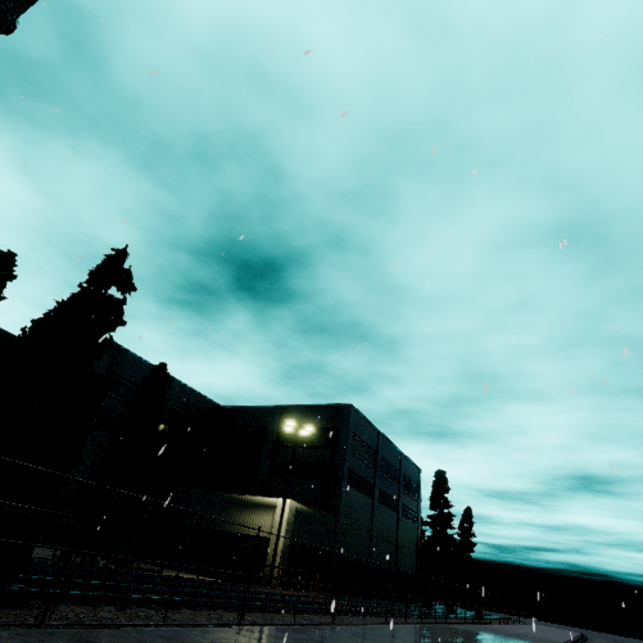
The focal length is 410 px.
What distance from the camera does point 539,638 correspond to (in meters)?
26.4

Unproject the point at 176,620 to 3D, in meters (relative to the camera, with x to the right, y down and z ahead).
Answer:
(-3.17, 6.60, 9.43)

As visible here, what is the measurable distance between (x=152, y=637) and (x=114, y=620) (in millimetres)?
1688

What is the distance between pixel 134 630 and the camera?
290 inches

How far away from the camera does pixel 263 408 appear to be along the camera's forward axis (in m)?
45.2

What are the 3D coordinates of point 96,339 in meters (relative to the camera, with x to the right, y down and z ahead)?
(-10.96, 1.01, 20.22)

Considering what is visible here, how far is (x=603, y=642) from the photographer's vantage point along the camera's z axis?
151ft

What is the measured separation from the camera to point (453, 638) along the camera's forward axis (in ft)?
53.7

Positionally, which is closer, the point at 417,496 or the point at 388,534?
the point at 388,534

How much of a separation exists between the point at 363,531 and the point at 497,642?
23.2m

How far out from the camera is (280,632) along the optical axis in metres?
10.2

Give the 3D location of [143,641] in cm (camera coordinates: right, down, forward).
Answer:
(-278, 502, 674)

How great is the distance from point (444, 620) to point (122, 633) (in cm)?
2645

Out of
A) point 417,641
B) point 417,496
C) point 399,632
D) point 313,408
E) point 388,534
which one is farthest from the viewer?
point 417,496

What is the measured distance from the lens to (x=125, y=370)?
3728cm

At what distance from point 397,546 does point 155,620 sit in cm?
4410

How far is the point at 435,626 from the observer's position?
20.5 metres

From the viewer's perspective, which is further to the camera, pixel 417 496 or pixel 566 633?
pixel 417 496

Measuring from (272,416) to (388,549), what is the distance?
738 inches

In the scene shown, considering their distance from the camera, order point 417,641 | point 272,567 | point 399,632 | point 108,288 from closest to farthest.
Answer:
point 417,641 → point 399,632 → point 108,288 → point 272,567

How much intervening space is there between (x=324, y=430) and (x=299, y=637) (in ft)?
101

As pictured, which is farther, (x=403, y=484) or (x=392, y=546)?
(x=403, y=484)

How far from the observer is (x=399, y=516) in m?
48.8
